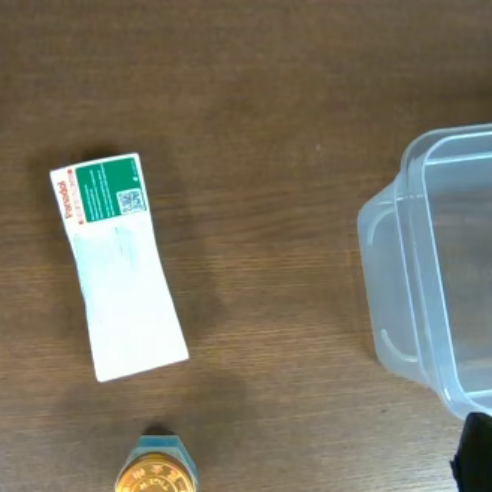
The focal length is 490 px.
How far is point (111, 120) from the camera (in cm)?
30.7
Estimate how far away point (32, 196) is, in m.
0.297
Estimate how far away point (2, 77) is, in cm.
30.3
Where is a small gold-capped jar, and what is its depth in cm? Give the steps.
Position in the image: (157, 485)
Edge pixels: (115, 486), (198, 486)
Apparent size = 198 - 115 = 83 px
Physical size ≈ 4.0 cm
Distance = focal length · physical size / apparent size = 490 · 4.0 / 83 = 23.6 cm
